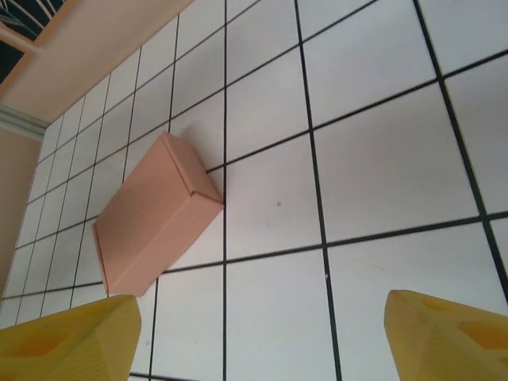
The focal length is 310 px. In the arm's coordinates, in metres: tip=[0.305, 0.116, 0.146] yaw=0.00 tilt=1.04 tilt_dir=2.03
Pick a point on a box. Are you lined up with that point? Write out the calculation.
Box: at (168, 200)
Spot straight below the gripper: (395, 320)
Error right in the picture ≈ -0.174 m
Error up in the picture ≈ 0.111 m
Picture right, in the arm's axes = (cos(yaw), sin(yaw)) = (cos(0.00), sin(0.00)) = (1.000, 0.000)
Picture up, in the arm's axes = (-sin(yaw), cos(yaw)) = (0.000, 1.000)
Move = error right × picture right + error up × picture up = -0.174 × (1.000, 0.000) + 0.111 × (0.000, 1.000) = (-0.174, 0.111) m
Goal = tip + move = (0.305, 0.116) + (-0.174, 0.111) = (0.131, 0.227) m
Length of the move = √((-0.174)² + 0.111²) = 0.206 m
Lined up (within 0.02 m)? 0.206 ≥ 0.02, so no
